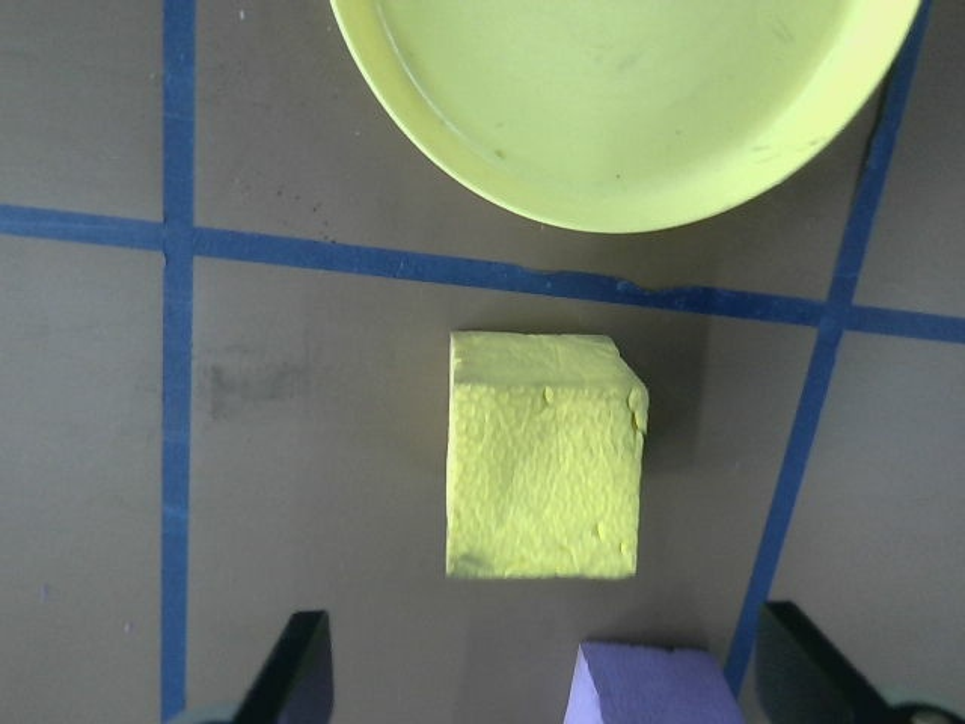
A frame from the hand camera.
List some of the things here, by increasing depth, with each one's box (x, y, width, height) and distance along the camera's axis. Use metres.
- yellow foam block: [446, 332, 202, 246]; 0.199 m
- yellow-green plate: [332, 0, 586, 232]; 0.230 m
- purple block: [564, 643, 179, 81]; 0.272 m

